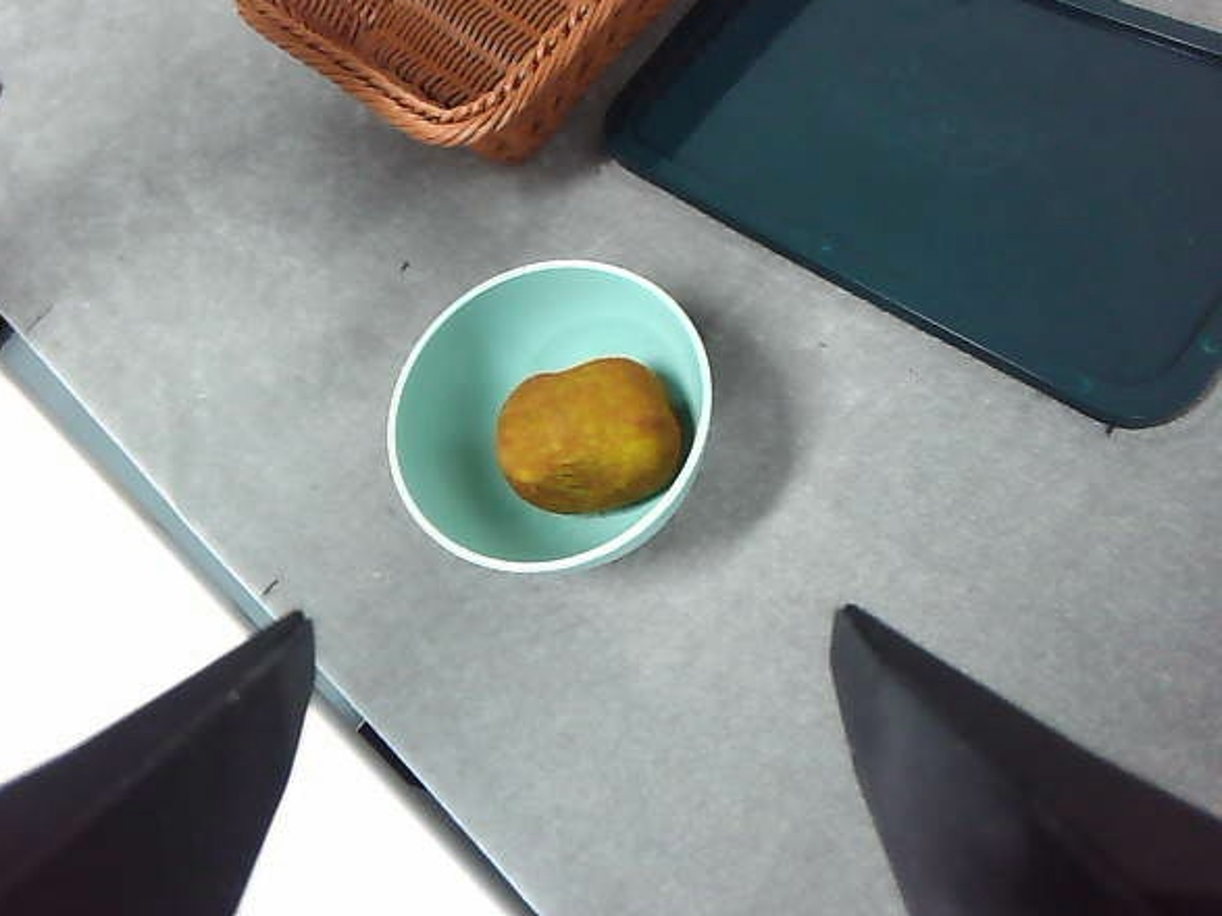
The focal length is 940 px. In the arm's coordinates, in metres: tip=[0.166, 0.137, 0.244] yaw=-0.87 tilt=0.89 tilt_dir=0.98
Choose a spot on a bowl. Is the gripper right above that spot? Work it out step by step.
Bowl: at (558, 313)
Going straight down, the gripper lands at: (779, 797)
Offset right in the image ≈ -0.065 m
Offset up in the image ≈ 0.175 m
Image right, in the arm's axes = (cos(yaw), sin(yaw)) = (cos(-0.87), sin(-0.87)) = (0.645, -0.764)
Image up, in the arm's axes = (-sin(yaw), cos(yaw)) = (0.764, 0.645)
Move = offset right * image right + offset up * image up = -0.065 * (0.645, -0.764) + 0.175 * (0.764, 0.645) = (0.092, 0.163) m
New position = tip + move = (0.166, 0.137) + (0.092, 0.163) = (0.258, 0.300) m
Length of the move = sqrt(0.092^2 + 0.163^2) = 0.187 m
Lined up (within 0.02 m)? 0.187 >= 0.02, so no
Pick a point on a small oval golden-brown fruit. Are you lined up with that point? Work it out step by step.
Small oval golden-brown fruit: at (586, 431)
Going straight down, the gripper lands at: (779, 797)
Offset right in the image ≈ -0.051 m
Offset up in the image ≈ 0.116 m
Image right, in the arm's axes = (cos(yaw), sin(yaw)) = (cos(-0.87), sin(-0.87)) = (0.645, -0.764)
Image up, in the arm's axes = (-sin(yaw), cos(yaw)) = (0.764, 0.645)
Move = offset right * image right + offset up * image up = -0.051 * (0.645, -0.764) + 0.116 * (0.764, 0.645) = (0.056, 0.114) m
New position = tip + move = (0.166, 0.137) + (0.056, 0.114) = (0.222, 0.251) m
Length of the move = sqrt(0.056^2 + 0.114^2) = 0.127 m
Lined up (within 0.02 m)? 0.127 >= 0.02, so no
